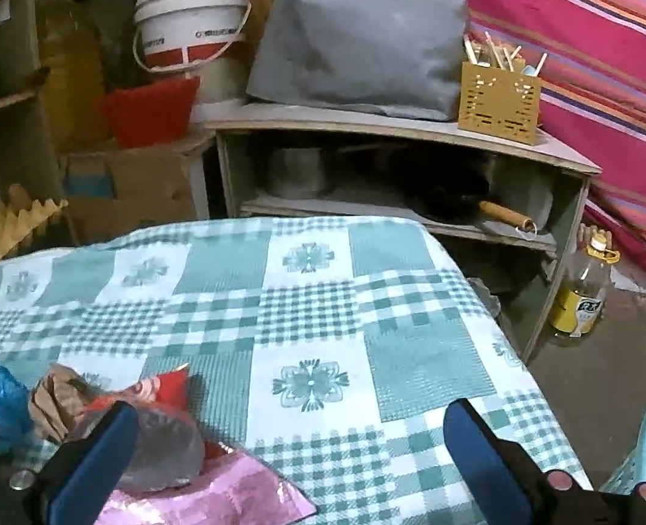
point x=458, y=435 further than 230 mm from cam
No.
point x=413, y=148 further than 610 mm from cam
Yes.
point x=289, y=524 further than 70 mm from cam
Yes.
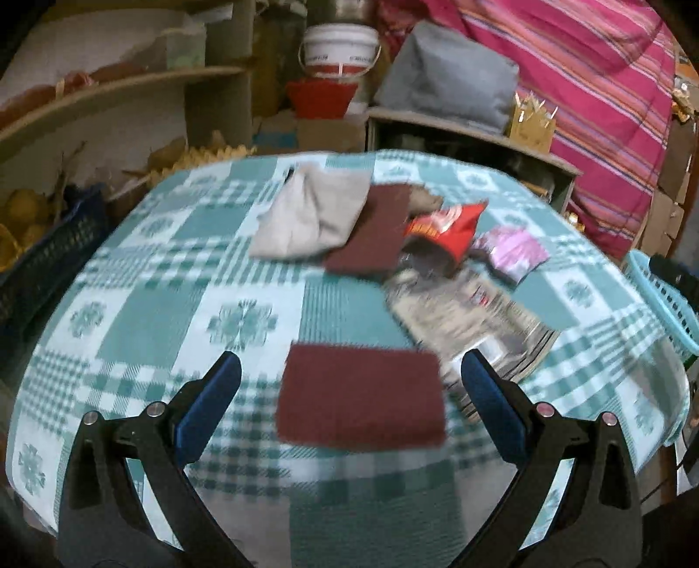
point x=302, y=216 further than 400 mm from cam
No.
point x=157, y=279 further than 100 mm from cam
Yes.
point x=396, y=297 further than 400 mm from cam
No.
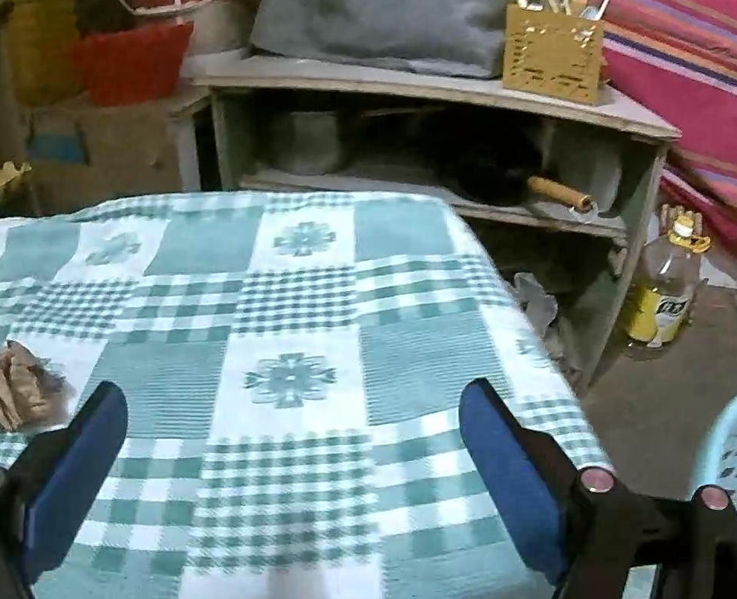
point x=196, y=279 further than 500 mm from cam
No.
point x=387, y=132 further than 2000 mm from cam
No.
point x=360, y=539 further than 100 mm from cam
Yes.
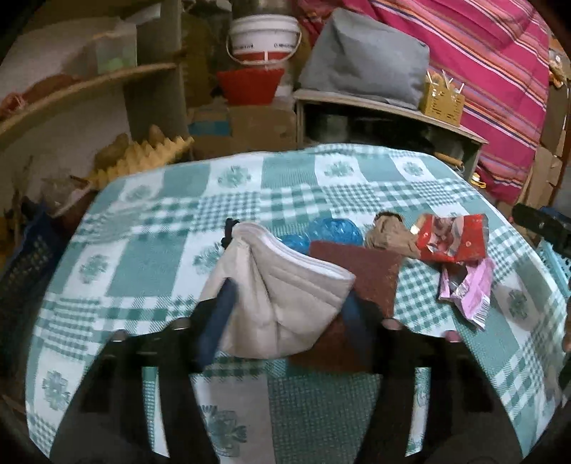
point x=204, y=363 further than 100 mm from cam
No.
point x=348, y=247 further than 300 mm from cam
No.
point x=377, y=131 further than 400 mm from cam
Yes.
